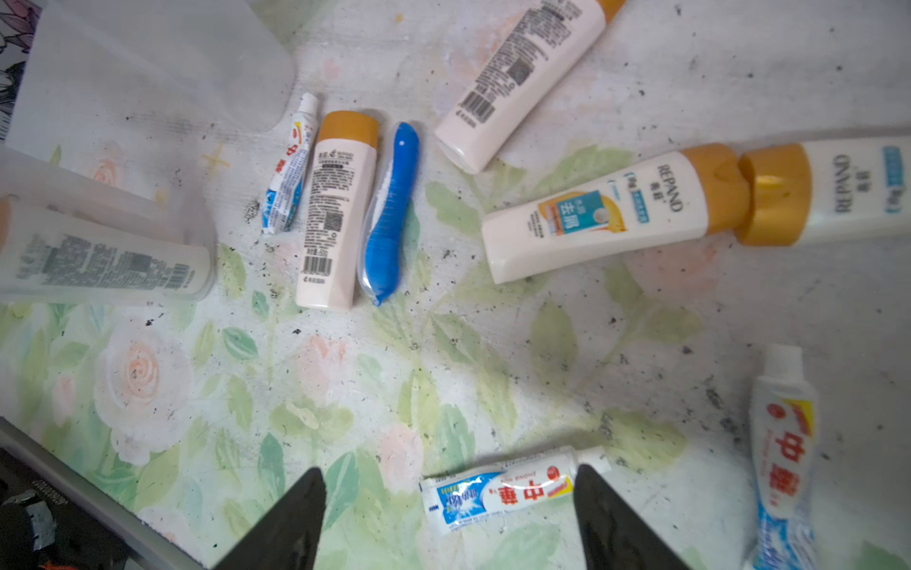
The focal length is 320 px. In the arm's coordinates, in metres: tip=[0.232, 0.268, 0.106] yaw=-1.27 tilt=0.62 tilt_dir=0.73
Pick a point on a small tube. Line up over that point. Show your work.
Small tube: at (498, 493)
Going straight down, the gripper lands at: (495, 407)
Gap right in the picture ≈ 0.004 m
Gap up in the picture ≈ -0.038 m
Picture right, in the arm's axes = (cos(yaw), sin(yaw)) = (cos(-1.27), sin(-1.27)) = (0.296, -0.955)
Picture up, in the arm's axes = (-sin(yaw), cos(yaw)) = (0.955, 0.296)
Move = gap right × picture right + gap up × picture up = 0.004 × (0.296, -0.955) + (-0.038) × (0.955, 0.296) = (-0.035, -0.015) m
New position = tip + move = (0.232, 0.268) + (-0.035, -0.015) = (0.197, 0.253) m
Length of the move = √((-0.035)² + (-0.015)²) = 0.038 m
Lined up already (within 0.02 m)? 0.038 ≥ 0.02, so no
